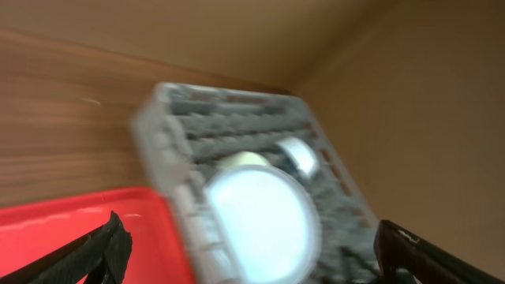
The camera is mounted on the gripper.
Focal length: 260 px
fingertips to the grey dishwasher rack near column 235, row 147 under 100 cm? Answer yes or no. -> yes
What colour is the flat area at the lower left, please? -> Red.
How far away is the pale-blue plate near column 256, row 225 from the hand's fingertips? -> 34.1 cm
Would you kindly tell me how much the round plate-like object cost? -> Sorry, the photo can't show its price.
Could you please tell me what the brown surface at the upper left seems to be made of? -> It looks like wood.
